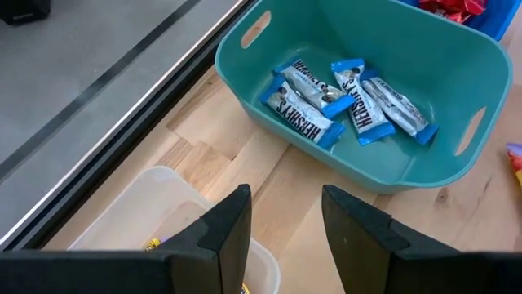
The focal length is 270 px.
Which way should you move, and how far in each direction, so you point directly at the teal bin at 437,60 (cm)? Roughly is fine. Just the number. Positive means right and up. 15, 5
How far the fingers are from the blue basket at 492,23 (cm)? Roughly is fine. Just the number. 30
find the forward offset of the teal bin at 437,60 from the fingertips along the gripper's pointing direction
(Unit: cm) Roughly is fine. Just the number. 15
